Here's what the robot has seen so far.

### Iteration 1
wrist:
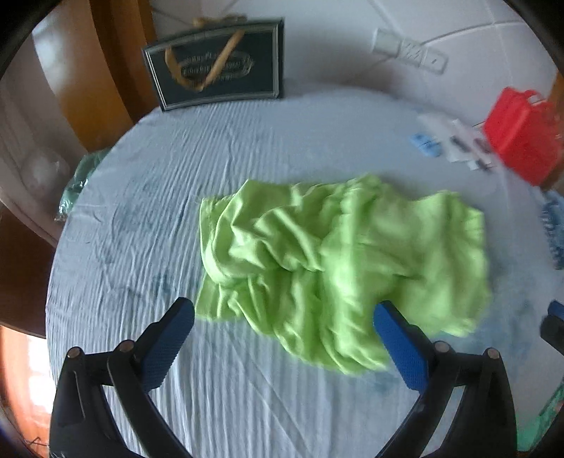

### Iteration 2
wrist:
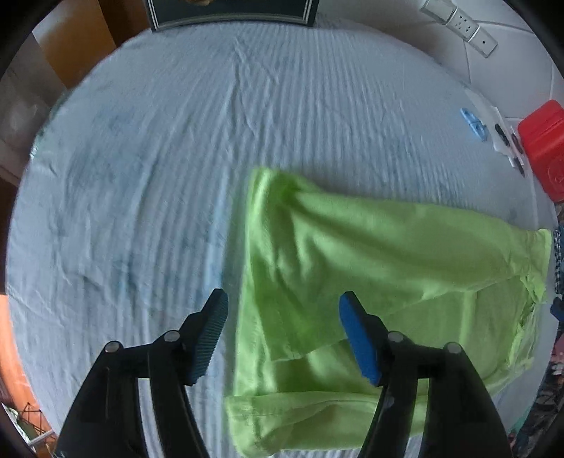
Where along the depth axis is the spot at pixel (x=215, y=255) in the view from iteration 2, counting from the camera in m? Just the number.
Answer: 0.143
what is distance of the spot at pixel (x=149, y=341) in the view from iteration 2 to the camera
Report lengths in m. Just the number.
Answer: 0.126
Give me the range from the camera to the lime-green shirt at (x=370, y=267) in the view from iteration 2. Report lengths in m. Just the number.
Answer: 0.140
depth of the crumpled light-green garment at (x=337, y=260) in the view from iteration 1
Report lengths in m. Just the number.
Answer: 0.211
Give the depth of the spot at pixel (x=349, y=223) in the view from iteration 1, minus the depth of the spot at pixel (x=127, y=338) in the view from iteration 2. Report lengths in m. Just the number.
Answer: 0.099
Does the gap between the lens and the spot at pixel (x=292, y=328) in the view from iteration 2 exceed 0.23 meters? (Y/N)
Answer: N
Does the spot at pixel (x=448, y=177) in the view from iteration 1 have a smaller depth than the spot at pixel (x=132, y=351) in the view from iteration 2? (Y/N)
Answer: N
